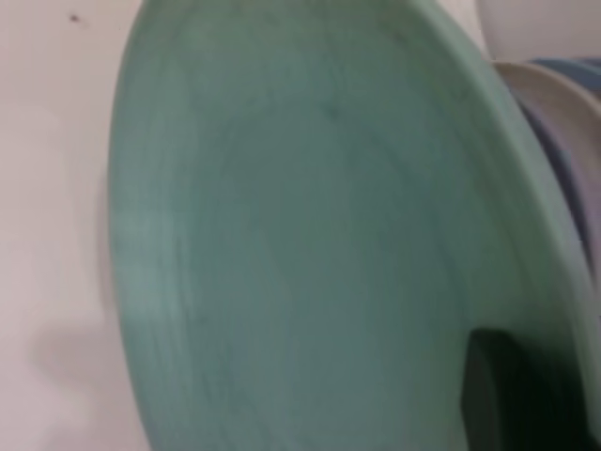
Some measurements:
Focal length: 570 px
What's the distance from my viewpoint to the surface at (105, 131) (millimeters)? 366mm
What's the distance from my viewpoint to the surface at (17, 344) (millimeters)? 330mm
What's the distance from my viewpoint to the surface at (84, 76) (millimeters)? 365mm
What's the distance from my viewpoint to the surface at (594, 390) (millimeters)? 107mm
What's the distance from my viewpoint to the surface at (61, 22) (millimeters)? 363mm
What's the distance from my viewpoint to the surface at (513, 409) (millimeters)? 93mm
